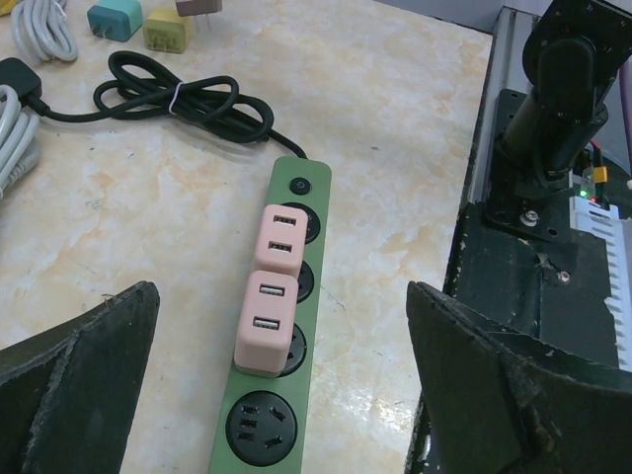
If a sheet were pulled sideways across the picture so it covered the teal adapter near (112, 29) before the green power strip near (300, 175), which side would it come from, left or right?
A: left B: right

A

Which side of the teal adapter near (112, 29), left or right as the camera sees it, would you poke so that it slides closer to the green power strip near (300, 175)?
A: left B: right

A

